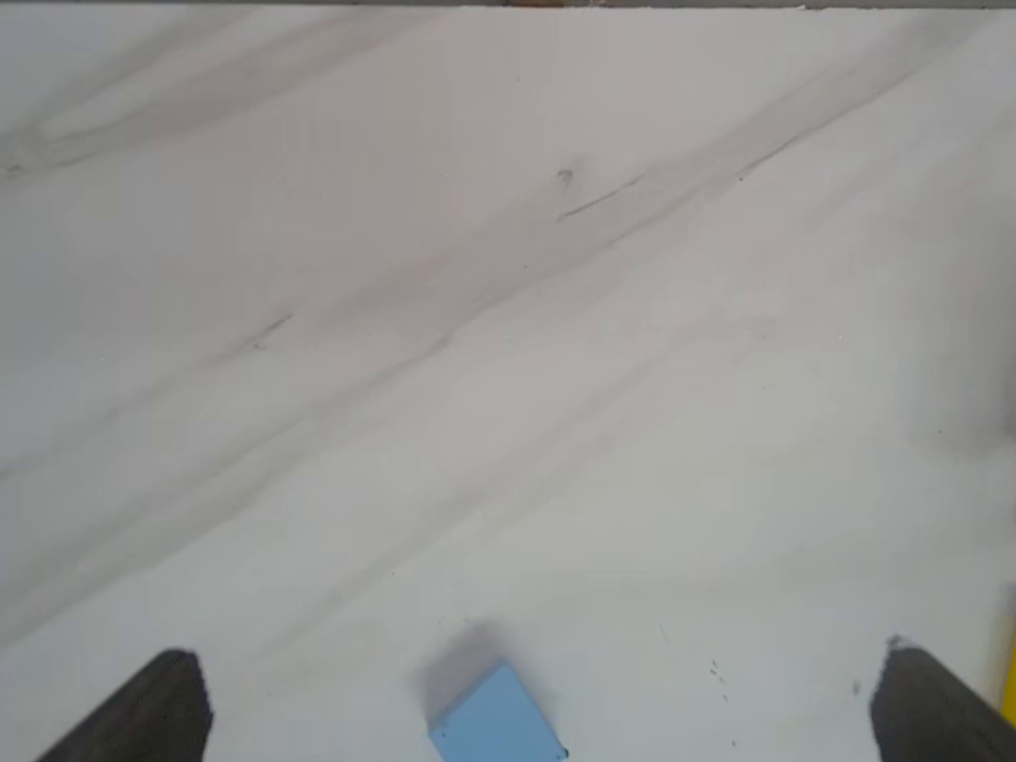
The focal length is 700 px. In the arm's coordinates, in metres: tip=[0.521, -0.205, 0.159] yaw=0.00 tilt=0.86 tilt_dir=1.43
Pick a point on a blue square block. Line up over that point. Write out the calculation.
Blue square block: at (494, 739)
Where the gripper would land: (476, 636)
Gap right in the image ≈ 0.005 m
Gap up in the image ≈ -0.025 m
Image right, in the arm's axes = (cos(yaw), sin(yaw)) = (cos(0.00), sin(0.00)) = (1.000, 0.000)
Image up, in the arm's axes = (-sin(yaw), cos(yaw)) = (0.000, 1.000)
Move = gap right × image right + gap up × image up = 0.005 × (1.000, 0.000) + (-0.025) × (0.000, 1.000) = (0.005, -0.025) m
Target = tip + move = (0.521, -0.205) + (0.005, -0.025) = (0.526, -0.230) m
Length of the move = √(0.005² + (-0.025)²) = 0.025 m
Lined up before the move (within 0.02 m)? 0.025 ≥ 0.02, so no
